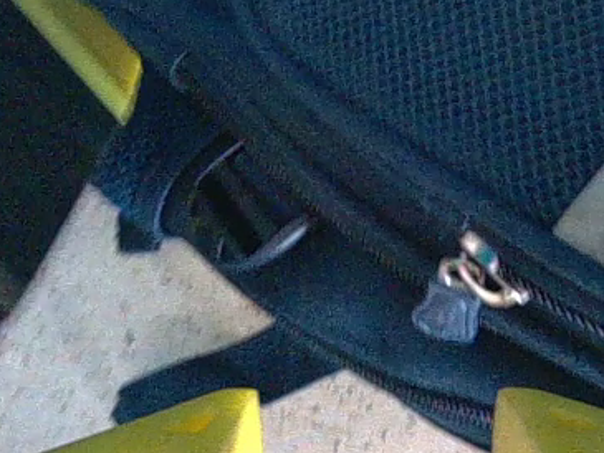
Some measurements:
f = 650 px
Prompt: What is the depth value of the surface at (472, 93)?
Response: It's about 111 millimetres away.

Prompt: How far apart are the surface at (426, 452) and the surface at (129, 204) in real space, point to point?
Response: Approximately 120 millimetres.

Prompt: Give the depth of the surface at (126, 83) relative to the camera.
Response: Looks like 117 millimetres.

